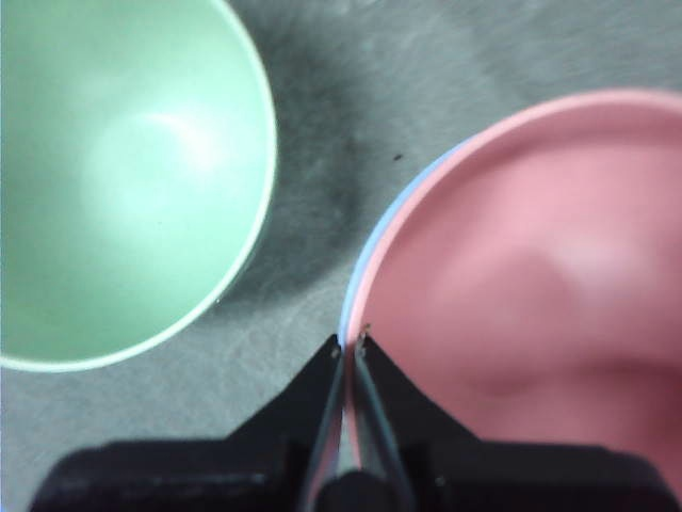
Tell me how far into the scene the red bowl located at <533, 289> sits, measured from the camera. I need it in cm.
Roughly 18.6 centimetres
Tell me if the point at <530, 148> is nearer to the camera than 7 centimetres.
Nope
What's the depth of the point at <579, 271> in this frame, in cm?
Roughly 18.3 centimetres
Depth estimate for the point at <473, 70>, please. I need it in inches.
Roughly 8.8 inches
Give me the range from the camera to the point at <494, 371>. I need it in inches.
Roughly 7.3 inches
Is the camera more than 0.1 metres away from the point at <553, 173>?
Yep
